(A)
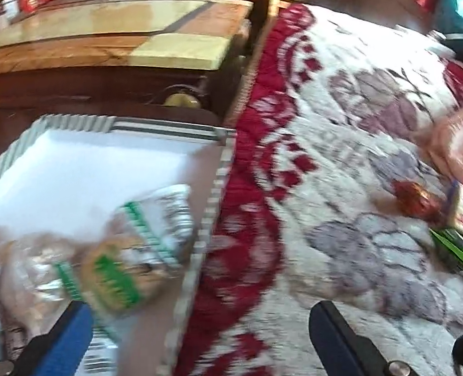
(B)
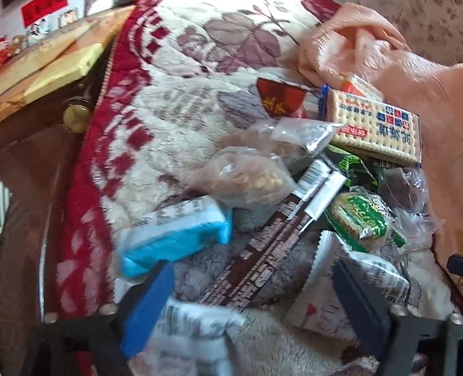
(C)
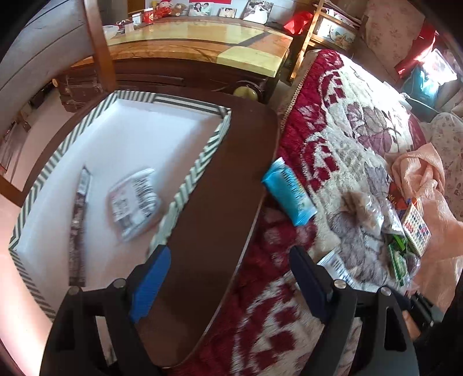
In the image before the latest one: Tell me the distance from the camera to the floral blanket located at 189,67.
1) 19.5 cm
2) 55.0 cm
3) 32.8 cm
3
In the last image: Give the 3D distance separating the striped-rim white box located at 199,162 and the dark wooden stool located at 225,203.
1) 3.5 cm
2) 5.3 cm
2
